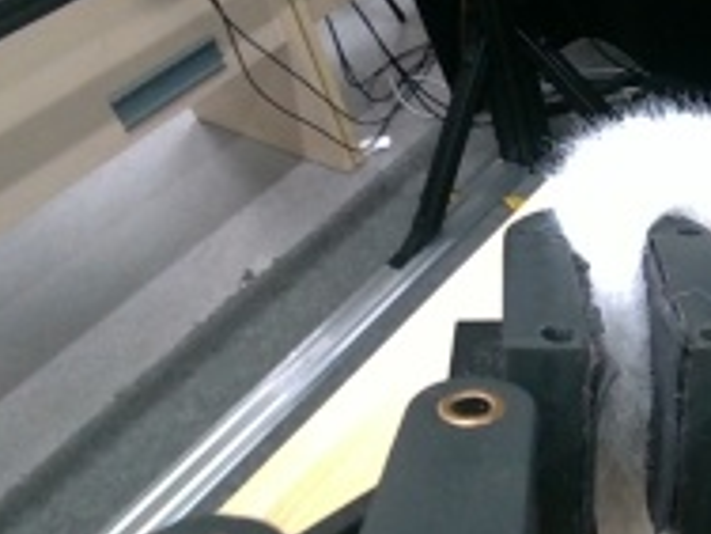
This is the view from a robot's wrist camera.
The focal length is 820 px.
the depth at point x=501, y=213?
(1) 3.1 meters
(2) 4.4 meters
(3) 1.6 meters
(4) 2.2 meters
(3)
Estimate how far point x=1, y=221 lies from point x=51, y=225 in the physical scene.
(1) 0.6 meters
(2) 1.2 meters
(1)
How much distance separates the camera from point x=1, y=221?
(1) 0.7 meters
(2) 1.4 meters
(3) 2.6 meters
(4) 0.4 meters
(2)
Could you check which is nearer to the camera, point x=463, y=471 or point x=43, y=516?
(1) point x=43, y=516
(2) point x=463, y=471
(2)
depth of point x=51, y=225
(1) 1.0 meters
(2) 2.0 meters
(3) 0.5 meters
(4) 3.9 meters
(2)
Depth of point x=183, y=251 minus depth of point x=614, y=285?
(1) 0.8 meters
(2) 3.4 meters
(3) 1.6 meters
(4) 7.0 meters
(3)
